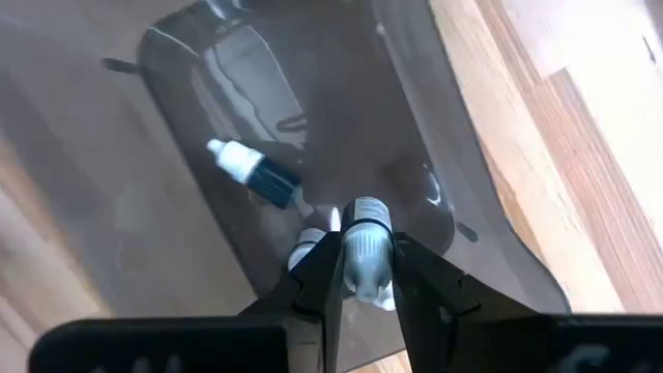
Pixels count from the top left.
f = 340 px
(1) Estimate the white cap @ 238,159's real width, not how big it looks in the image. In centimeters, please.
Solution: 1.5 cm
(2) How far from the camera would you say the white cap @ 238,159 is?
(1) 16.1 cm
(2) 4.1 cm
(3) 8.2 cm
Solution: 1
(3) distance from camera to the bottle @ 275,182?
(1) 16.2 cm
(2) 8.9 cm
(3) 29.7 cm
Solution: 1
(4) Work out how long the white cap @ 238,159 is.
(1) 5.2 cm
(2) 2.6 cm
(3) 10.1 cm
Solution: 2
